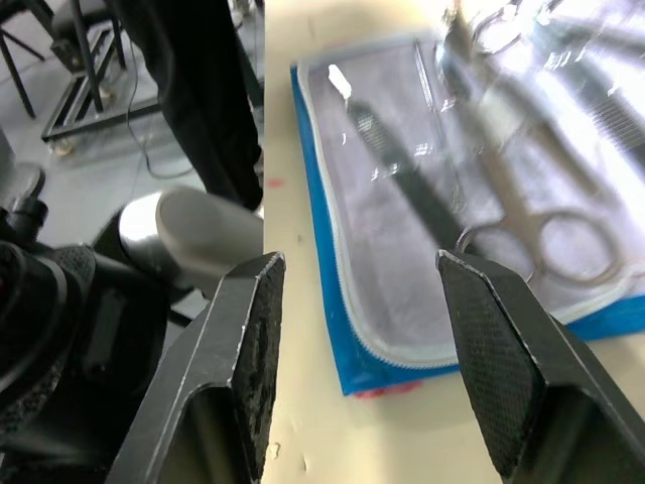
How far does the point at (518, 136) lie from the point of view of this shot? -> 5.9 inches.
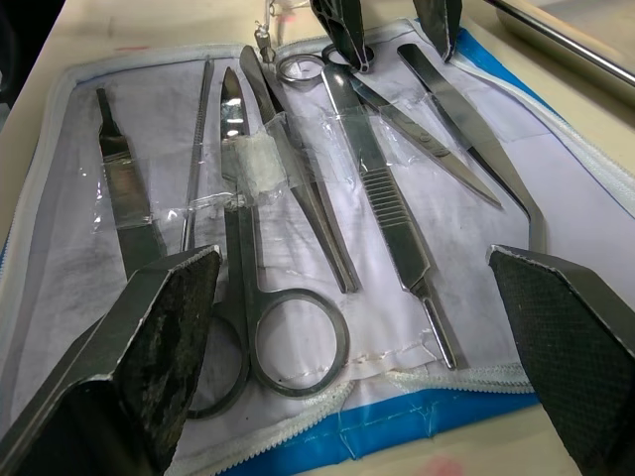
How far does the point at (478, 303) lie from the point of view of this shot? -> 3.8 inches.
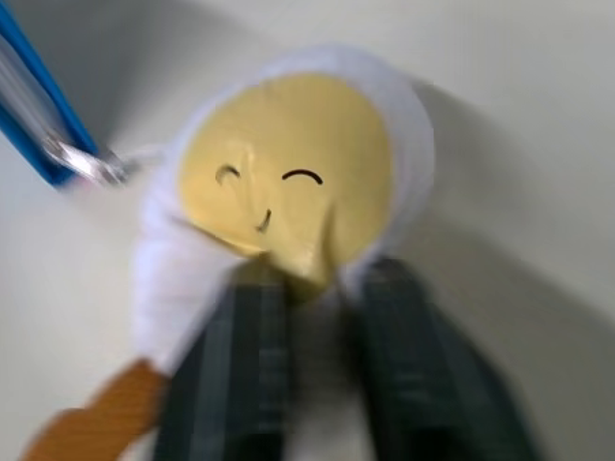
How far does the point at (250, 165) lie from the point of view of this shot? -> 4.0 inches.
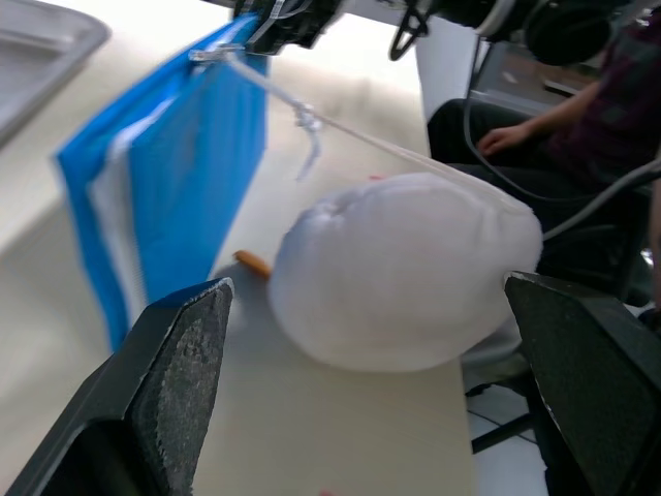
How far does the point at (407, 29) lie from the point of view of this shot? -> 10.9 inches.
